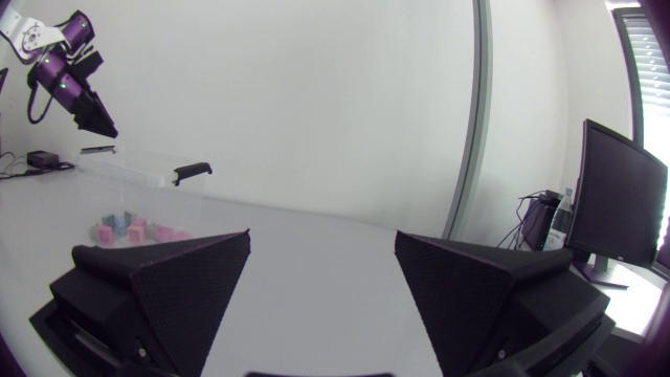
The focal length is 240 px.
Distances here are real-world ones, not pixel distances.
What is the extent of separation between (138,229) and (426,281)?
389 mm

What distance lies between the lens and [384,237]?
69.6cm

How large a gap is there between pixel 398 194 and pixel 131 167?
33.64 inches

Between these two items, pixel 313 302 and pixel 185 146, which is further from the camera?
pixel 185 146

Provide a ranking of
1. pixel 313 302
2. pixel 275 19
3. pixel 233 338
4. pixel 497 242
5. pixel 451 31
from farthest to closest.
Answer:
1. pixel 497 242
2. pixel 451 31
3. pixel 275 19
4. pixel 313 302
5. pixel 233 338

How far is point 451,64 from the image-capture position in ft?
2.625

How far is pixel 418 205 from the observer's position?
2.924 ft

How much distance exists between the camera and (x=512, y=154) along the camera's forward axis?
3.164ft

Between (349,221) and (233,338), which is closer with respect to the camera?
(233,338)

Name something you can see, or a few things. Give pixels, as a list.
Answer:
- container [132,167]

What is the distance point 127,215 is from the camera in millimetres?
273

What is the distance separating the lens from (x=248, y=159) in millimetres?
758

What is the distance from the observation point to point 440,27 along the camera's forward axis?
76.2 centimetres

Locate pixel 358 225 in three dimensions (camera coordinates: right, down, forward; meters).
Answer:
(0.108, 0.161, 0.766)

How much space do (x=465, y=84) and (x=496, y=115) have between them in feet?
0.882

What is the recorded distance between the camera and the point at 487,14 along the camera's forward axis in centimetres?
51.8

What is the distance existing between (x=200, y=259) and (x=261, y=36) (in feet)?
2.678

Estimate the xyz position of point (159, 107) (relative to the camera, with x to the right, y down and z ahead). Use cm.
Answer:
(-58.6, -24.5, 66.9)
